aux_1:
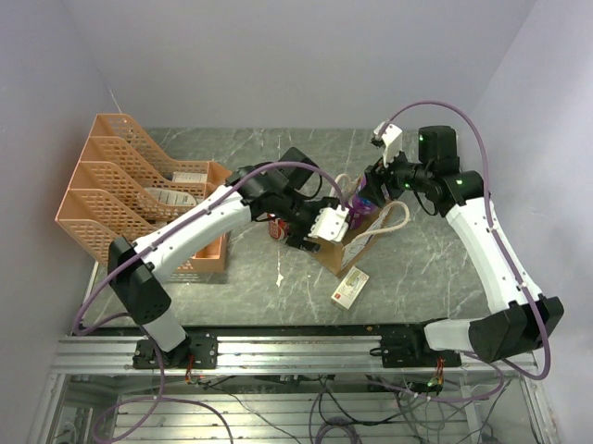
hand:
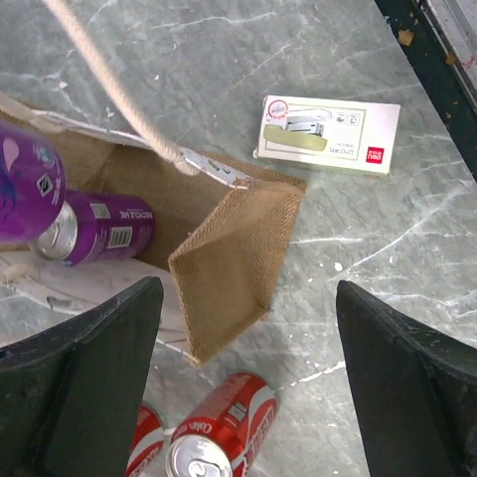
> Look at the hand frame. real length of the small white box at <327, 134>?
110 millimeters
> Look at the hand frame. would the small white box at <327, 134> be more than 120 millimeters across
no
